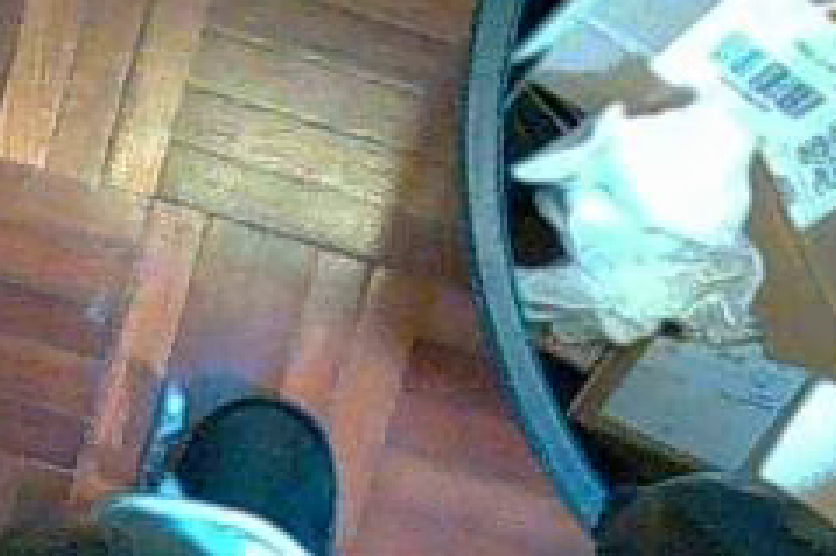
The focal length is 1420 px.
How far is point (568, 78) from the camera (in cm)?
38.1
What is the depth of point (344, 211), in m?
0.599
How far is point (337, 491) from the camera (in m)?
0.604
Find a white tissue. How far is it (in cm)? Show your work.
Location: (648, 194)
Endpoints: (630, 114), (643, 337)
Span in the image = √((643 - 630)² + (337 - 114)²) = 223 px
Actual span ≈ 6.2 cm
Distance = focal length × actual span / span in the image = 1420 × 6.2 / 223 = 39.5 cm
